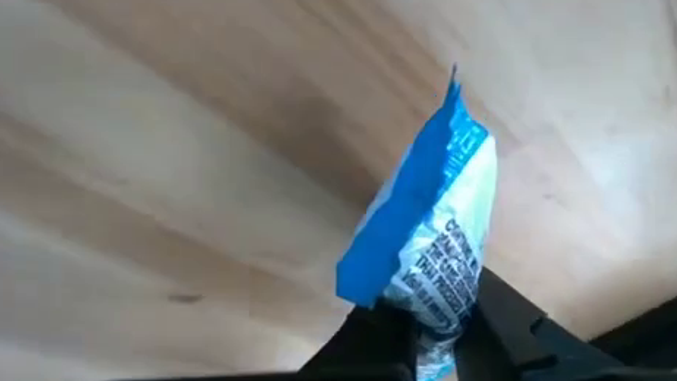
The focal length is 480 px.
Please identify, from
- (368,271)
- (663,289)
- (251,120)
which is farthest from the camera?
(663,289)

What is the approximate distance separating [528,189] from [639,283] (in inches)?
2.66

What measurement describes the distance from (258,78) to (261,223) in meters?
0.035

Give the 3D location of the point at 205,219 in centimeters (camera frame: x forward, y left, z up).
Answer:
(10.3, 2.7, -0.6)

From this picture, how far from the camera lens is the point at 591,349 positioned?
0.062 meters

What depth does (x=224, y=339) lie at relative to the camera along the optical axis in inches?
5.34

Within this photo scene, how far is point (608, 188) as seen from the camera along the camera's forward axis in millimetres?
107

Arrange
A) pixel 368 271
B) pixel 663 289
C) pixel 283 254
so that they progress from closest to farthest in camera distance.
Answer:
1. pixel 368 271
2. pixel 283 254
3. pixel 663 289

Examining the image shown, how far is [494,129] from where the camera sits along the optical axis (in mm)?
92

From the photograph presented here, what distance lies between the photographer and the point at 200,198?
99mm

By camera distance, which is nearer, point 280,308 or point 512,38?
point 512,38

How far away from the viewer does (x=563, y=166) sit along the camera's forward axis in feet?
0.331

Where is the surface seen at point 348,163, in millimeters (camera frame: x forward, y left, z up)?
(95, -2, 5)

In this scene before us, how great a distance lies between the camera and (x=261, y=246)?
0.111 m

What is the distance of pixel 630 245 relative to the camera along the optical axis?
0.124m

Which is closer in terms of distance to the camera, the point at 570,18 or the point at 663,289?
the point at 570,18

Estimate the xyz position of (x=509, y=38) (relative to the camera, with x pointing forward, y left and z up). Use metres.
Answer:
(0.079, -0.029, 0.026)

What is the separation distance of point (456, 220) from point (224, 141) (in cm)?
4.5

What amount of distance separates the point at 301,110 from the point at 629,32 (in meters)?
0.060

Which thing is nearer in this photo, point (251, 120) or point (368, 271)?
point (368, 271)

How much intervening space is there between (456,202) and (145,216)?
0.213ft

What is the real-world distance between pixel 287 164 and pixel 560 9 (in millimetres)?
56

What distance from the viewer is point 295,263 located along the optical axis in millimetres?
116
